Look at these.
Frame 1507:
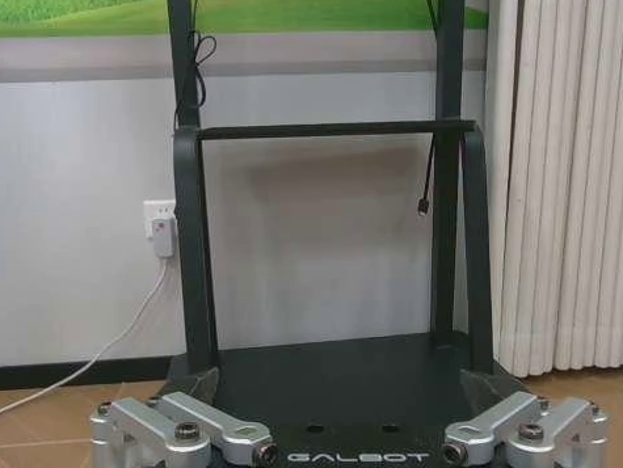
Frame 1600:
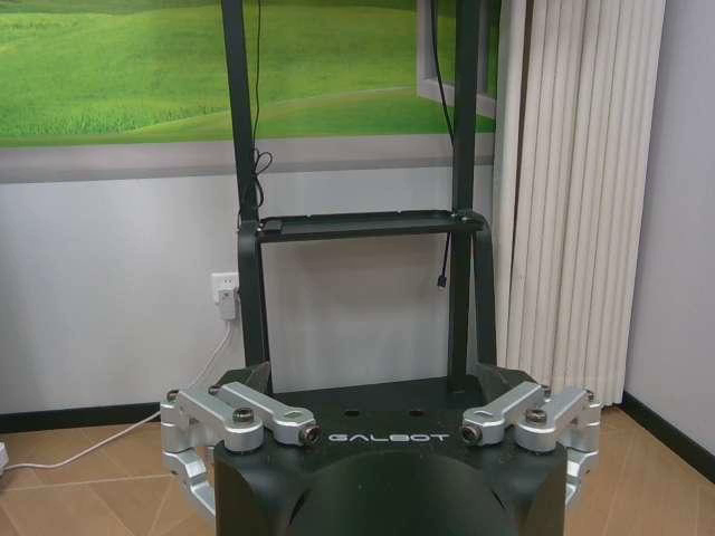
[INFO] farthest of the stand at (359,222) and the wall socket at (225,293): The wall socket
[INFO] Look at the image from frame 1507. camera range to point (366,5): 1087 millimetres
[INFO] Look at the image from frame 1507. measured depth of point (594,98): 1030 millimetres
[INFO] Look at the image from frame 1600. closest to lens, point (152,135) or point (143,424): Point (152,135)
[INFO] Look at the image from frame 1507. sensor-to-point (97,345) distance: 1180 millimetres
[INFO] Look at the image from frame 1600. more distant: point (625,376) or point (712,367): Point (625,376)
